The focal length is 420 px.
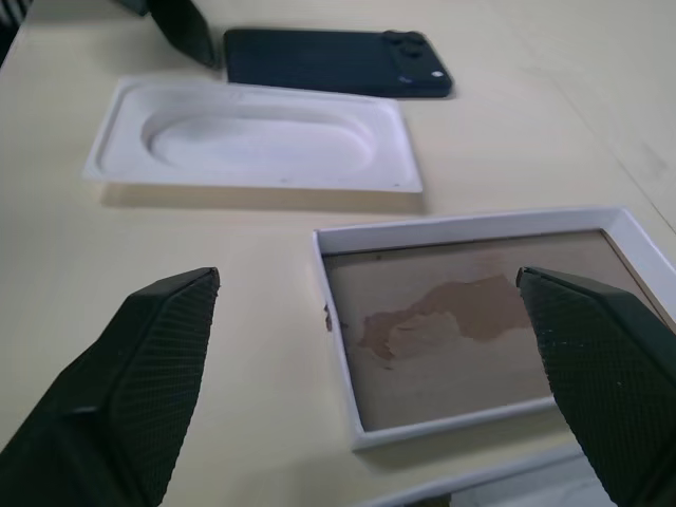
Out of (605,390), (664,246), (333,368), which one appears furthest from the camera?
(664,246)

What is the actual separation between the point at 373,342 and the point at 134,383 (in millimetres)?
139

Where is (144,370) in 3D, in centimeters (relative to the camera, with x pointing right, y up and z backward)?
(-2.8, -1.8, -6.2)

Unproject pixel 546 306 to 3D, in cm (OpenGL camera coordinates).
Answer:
(4.6, -1.2, -8.9)

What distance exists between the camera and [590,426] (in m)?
0.073

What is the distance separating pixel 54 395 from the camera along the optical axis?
56mm

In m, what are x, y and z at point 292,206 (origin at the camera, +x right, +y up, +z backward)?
(-0.022, 0.026, -0.230)

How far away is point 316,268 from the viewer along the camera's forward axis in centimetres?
20.1

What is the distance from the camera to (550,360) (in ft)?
0.286

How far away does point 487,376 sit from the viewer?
0.187 metres

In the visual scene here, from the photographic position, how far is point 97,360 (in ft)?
0.198

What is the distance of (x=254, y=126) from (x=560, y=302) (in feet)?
0.740

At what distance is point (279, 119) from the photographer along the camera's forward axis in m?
0.272

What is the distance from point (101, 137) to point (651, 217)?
1.119 feet

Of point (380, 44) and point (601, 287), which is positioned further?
point (380, 44)

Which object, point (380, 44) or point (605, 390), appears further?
point (380, 44)

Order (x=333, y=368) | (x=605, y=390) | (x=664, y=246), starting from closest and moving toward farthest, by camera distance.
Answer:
(x=605, y=390)
(x=333, y=368)
(x=664, y=246)

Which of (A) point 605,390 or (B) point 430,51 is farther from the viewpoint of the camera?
(B) point 430,51

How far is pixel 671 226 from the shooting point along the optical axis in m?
0.268

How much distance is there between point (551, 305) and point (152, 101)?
0.258m

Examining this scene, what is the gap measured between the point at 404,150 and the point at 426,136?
32 millimetres

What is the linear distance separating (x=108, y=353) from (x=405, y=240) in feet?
0.583

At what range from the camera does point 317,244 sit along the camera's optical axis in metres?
0.203
